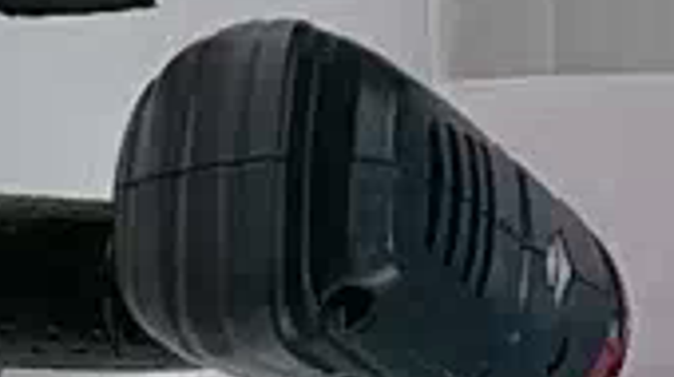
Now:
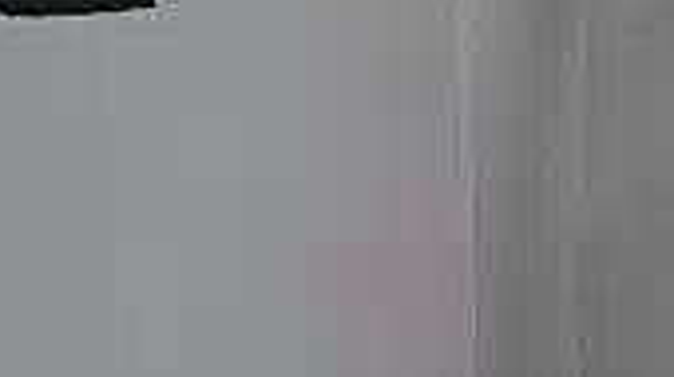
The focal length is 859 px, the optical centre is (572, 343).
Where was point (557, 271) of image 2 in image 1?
out of view
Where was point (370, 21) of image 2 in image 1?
out of view
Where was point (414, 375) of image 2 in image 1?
out of view
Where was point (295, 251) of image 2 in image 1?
out of view
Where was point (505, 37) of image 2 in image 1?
out of view
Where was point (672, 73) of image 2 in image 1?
out of view
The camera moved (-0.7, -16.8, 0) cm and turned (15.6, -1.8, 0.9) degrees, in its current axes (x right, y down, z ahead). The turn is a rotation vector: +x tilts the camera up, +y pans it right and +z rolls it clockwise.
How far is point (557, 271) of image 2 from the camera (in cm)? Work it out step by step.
Match in image 1: out of view, so can't triangulate
Estimated depth ≈ 94.4 cm
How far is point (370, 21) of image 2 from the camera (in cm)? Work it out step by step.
Match in image 1: out of view, so can't triangulate
Estimated depth ≈ 62.3 cm
